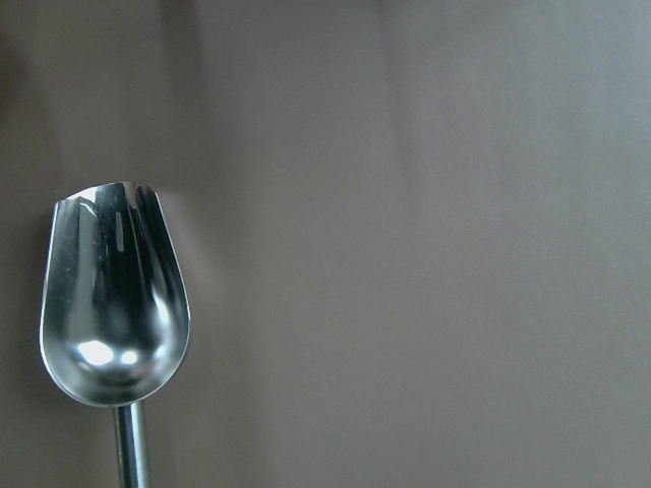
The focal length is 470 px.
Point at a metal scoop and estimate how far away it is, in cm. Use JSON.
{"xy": [113, 314], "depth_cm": 31.2}
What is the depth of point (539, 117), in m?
0.331
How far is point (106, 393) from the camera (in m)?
0.295
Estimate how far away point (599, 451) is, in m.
0.345
